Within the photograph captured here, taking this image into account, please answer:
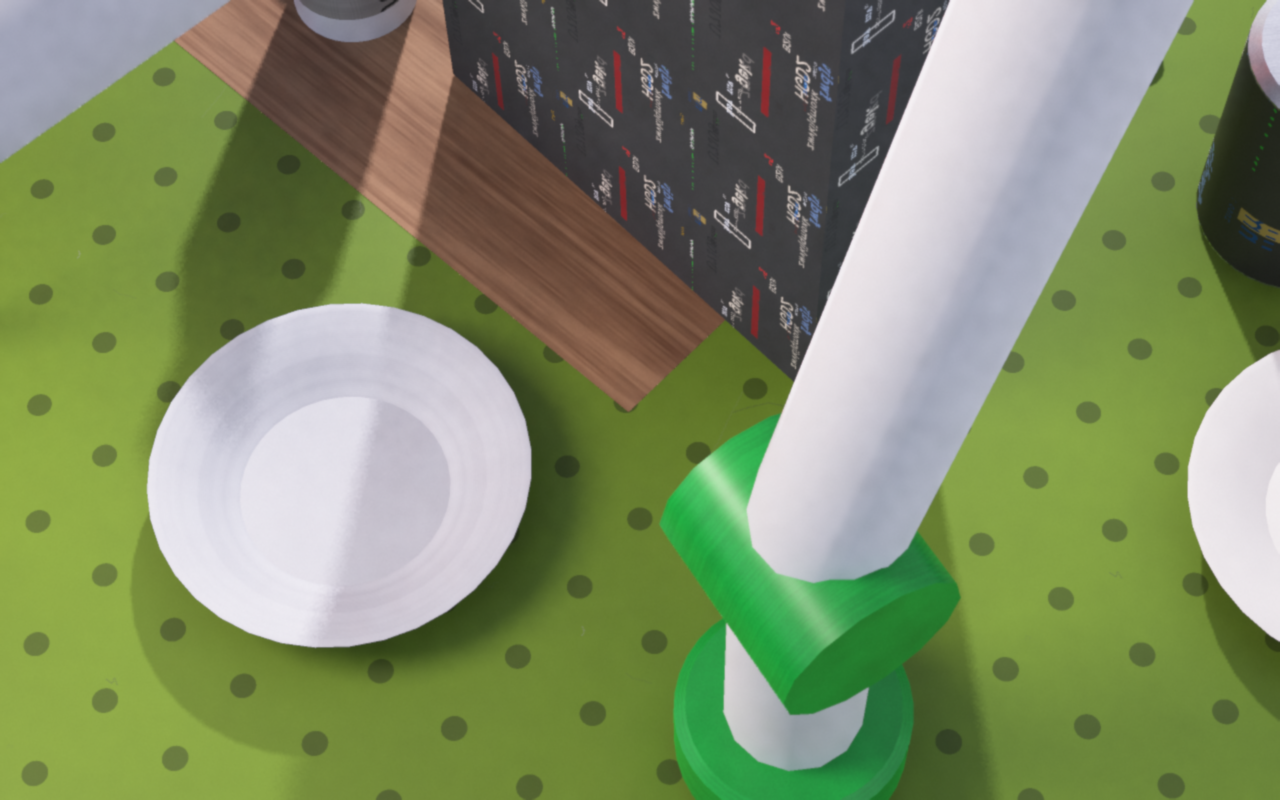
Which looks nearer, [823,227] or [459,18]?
[823,227]

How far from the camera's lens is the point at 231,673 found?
0.87m

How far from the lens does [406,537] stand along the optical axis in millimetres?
893

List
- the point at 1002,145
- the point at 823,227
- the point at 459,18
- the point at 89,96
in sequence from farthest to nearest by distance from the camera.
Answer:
the point at 459,18
the point at 823,227
the point at 1002,145
the point at 89,96

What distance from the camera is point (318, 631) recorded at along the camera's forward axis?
860 millimetres

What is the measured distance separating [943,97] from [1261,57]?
14.00 inches

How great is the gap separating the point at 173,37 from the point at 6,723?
518 mm

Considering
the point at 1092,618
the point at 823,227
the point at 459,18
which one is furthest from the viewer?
the point at 459,18

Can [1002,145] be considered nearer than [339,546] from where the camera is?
Yes

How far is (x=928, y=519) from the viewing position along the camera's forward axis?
2.943ft

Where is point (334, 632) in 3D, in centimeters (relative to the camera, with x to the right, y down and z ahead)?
(-10.9, 8.3, 85.9)

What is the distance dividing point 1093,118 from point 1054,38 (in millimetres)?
27

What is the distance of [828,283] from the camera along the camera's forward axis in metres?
0.85

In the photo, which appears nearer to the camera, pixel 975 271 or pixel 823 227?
pixel 975 271

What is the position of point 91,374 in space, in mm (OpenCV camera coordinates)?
(-212, -10, 933)

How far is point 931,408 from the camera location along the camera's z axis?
61.8cm

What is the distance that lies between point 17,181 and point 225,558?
20.0cm

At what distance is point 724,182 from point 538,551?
0.15 meters

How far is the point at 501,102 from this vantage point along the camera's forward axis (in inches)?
38.35

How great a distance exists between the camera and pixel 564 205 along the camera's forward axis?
0.96 meters

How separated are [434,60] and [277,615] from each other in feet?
0.85

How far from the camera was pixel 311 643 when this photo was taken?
855mm

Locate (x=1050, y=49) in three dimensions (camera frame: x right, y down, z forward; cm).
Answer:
(8.7, -7.5, 51.4)
